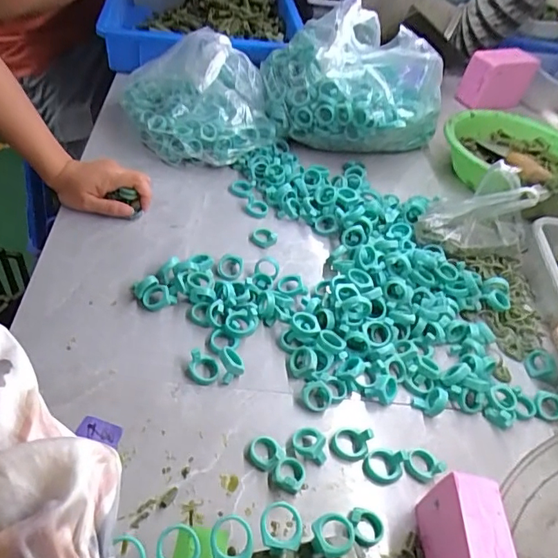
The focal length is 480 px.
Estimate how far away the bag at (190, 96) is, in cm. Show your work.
Edges: (170, 48), (236, 161)
Physical size ≈ 18.7 cm
Size in the image = √((236 − 170)² + (161 − 48)²) = 131 px
Distance from the camera = focal length × physical size ÷ size in the image = 480 × 18.7 ÷ 131 = 68.5 cm
